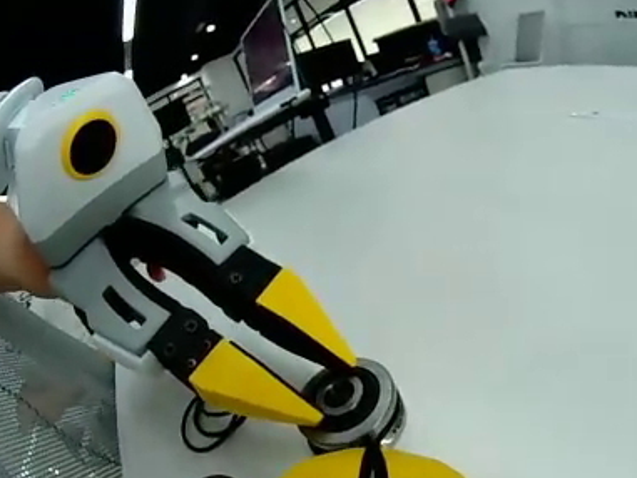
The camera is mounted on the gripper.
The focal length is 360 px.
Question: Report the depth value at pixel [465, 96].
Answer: 675 mm

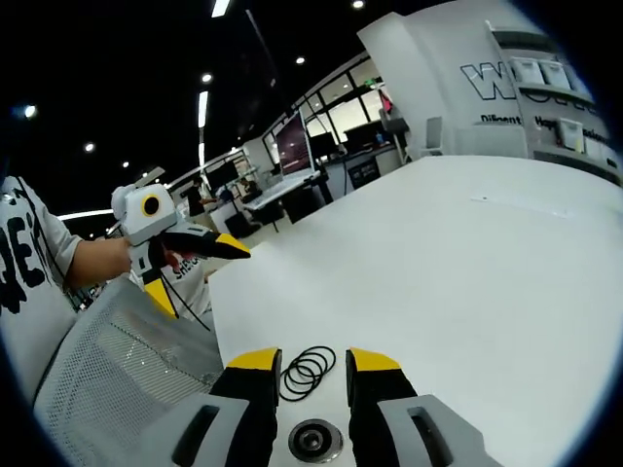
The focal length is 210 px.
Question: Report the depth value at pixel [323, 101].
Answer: 3286 mm

